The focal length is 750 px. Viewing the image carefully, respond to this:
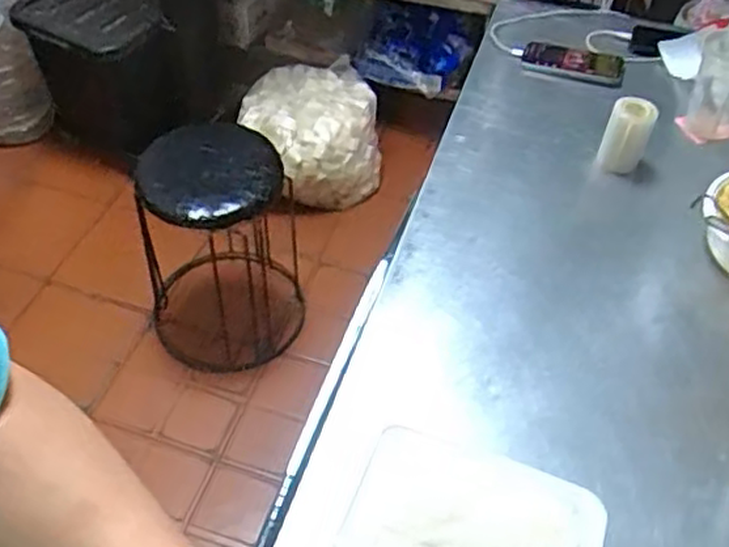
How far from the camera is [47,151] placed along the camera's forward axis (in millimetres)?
2190

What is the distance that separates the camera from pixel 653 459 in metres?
0.694

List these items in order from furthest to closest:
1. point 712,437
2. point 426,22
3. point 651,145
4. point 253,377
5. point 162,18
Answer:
point 426,22 → point 162,18 → point 253,377 → point 651,145 → point 712,437

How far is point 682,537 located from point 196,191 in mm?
994

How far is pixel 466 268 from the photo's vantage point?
2.763 ft

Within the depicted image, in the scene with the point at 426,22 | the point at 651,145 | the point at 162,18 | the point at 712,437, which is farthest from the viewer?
the point at 426,22

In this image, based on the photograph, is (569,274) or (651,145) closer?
(569,274)

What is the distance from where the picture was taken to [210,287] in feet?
5.820

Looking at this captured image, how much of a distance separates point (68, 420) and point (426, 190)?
2.158 feet

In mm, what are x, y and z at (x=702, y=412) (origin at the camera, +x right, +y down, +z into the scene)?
(324, 134, 732)

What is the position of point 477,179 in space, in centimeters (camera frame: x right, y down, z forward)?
(14.1, -11.8, 94.9)

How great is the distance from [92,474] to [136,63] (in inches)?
63.45

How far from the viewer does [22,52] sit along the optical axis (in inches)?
75.17

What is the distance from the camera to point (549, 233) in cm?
90.6

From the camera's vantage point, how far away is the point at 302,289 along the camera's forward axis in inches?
72.77

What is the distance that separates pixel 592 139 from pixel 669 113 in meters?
0.128

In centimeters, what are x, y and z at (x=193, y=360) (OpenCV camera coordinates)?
(-39.7, 20.1, 173.0)

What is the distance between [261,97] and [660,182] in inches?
46.62

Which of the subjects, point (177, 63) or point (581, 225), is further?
point (177, 63)

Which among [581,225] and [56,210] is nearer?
[581,225]

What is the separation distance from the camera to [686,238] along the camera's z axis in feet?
2.961

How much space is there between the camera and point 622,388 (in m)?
0.748

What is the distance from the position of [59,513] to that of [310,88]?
1.705 meters
